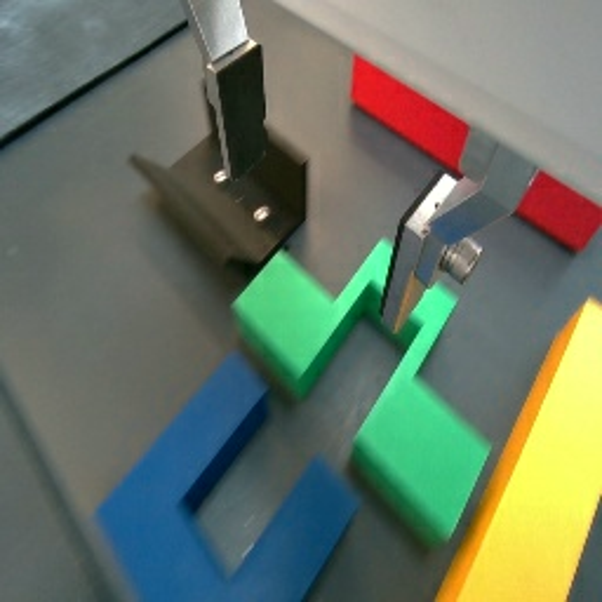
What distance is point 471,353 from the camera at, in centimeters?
25.9
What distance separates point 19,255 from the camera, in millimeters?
302
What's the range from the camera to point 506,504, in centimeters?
18.4
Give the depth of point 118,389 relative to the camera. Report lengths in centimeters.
25.1
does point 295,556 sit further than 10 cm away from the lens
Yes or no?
Yes.
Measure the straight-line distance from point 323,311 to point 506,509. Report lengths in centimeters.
12.8
